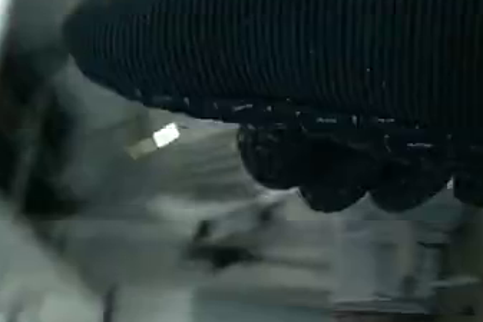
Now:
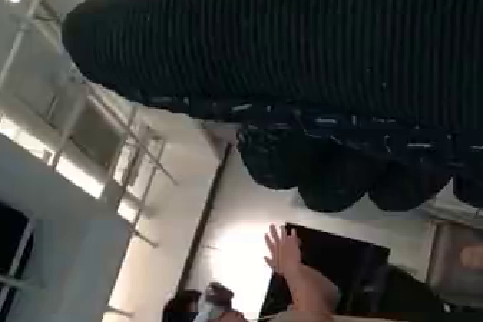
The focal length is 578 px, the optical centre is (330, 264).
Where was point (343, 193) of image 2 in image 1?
on the gripper
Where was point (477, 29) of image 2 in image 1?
on the gripper
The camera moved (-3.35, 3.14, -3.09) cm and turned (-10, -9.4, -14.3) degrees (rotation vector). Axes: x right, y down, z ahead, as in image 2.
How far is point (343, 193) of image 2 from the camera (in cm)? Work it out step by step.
Same point in image 1: it moves with the camera, so can't triangulate
Estimated depth ≈ 14.8 cm
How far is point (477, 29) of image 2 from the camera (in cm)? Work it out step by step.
Same point in image 1: it moves with the camera, so can't triangulate
Estimated depth ≈ 8.6 cm
